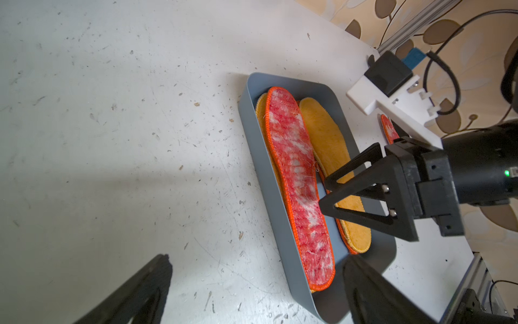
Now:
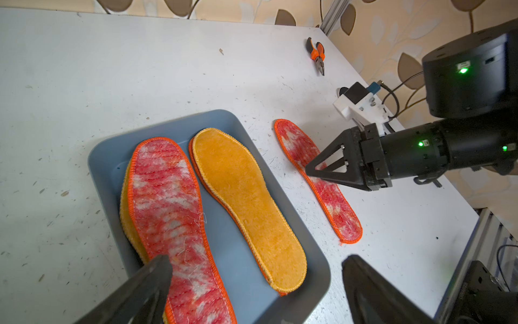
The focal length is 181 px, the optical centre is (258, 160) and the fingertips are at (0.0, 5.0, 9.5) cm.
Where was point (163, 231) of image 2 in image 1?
[289, 165]
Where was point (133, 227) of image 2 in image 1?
[272, 153]
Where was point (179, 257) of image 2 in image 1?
[300, 190]
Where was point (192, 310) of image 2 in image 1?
[308, 233]
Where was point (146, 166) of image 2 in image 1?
[276, 108]
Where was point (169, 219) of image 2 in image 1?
[292, 157]
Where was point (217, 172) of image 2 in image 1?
[316, 136]
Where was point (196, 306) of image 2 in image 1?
[310, 232]
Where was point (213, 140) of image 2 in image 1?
[315, 109]
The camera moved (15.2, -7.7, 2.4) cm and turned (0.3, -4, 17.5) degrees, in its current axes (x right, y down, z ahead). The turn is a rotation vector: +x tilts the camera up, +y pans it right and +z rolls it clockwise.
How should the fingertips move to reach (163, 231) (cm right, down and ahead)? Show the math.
Match in image 1: (289, 165)
Lens distortion: small
Without the rotation = (289, 165) rotated by (-0.3, 4, -17.5) degrees = (302, 154)
Shift in x = 302 - 163 = 139 px
Pixels from centre = 302 - 258 = 44 px
Depth = (focal length * move right - pixels from centre * move ahead) / shift = (181 * 15.2 - 44 * 2.4) / 139 = (2751.2 - 105.6) / 139 = 2645.6 / 139 = 19.0 cm
Right of the camera ≈ -10.0 cm
Down from the camera ≈ 7.0 cm
Offset = (right, down, depth) - fingertips = (-10.0, 7.0, 19.0) - (0.0, 5.0, 9.5) = (-10.0, 2.0, 9.5) cm
Between the fingers? no
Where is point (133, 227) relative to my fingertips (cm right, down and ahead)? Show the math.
Match in image 1: (272, 153)
Lens distortion: small
Without the rotation = (272, 153) rotated by (-0.3, 4, -17.5) degrees = (282, 148)
Shift in x = 282 - 133 = 149 px
Pixels from centre = 282 - 258 = 24 px
Depth = (focal length * move right - pixels from centre * move ahead) / shift = (181 * 15.2 - 24 * 2.4) / 149 = (2751.2 - 57.6) / 149 = 2693.6 / 149 = 18.1 cm
Right of the camera ≈ -12.5 cm
Down from the camera ≈ 6.3 cm
Offset = (right, down, depth) - fingertips = (-12.5, 6.3, 18.1) - (0.0, 5.0, 9.5) = (-12.5, 1.3, 8.6) cm
Between the fingers? no
